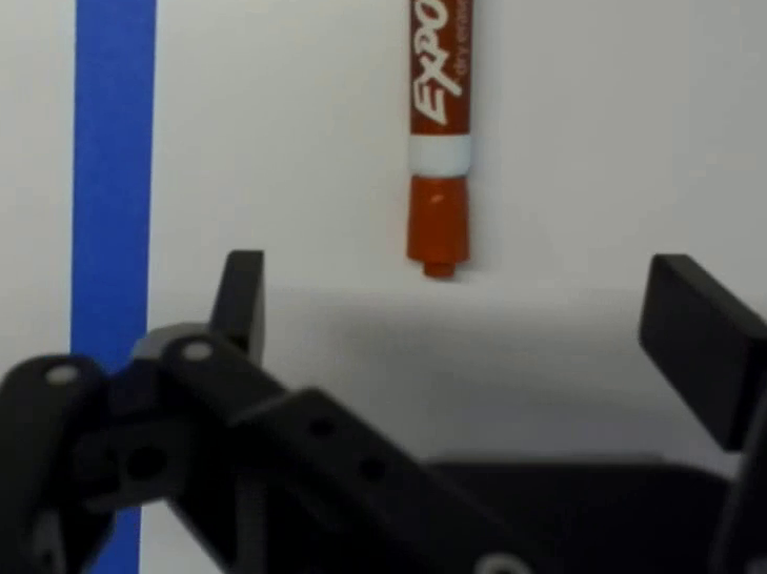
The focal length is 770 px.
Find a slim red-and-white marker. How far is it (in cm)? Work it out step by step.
Position in the image: (441, 48)
Edge pixels: (410, 48), (472, 48)
Apparent span = 472 - 410 = 62 px
Real span ~ 1.7 cm
Depth = focal length * real span / apparent span = 770 * 1.7 / 62 = 21.1 cm
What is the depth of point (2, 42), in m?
0.229
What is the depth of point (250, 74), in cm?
22.4
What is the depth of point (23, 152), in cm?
23.4
